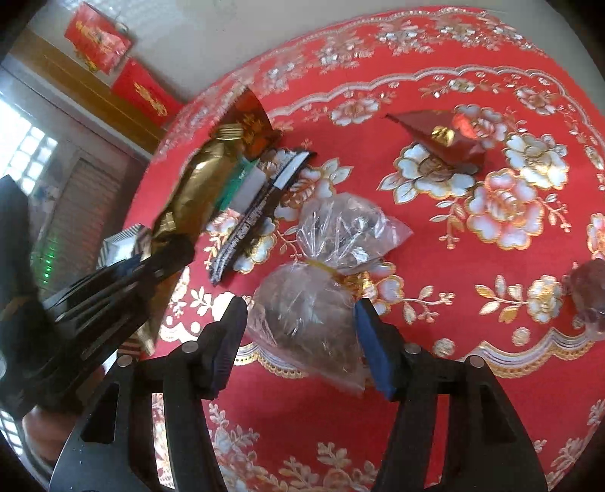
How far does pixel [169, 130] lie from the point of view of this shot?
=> 19.5 in from the camera.
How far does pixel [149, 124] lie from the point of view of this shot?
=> 23.3 in from the camera.
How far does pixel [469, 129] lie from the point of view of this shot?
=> 3.8 in from the camera.
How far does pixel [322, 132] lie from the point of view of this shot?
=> 8.0 in from the camera.
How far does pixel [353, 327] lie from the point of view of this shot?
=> 4.4 in from the camera.
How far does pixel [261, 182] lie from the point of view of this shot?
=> 7.6 in from the camera.
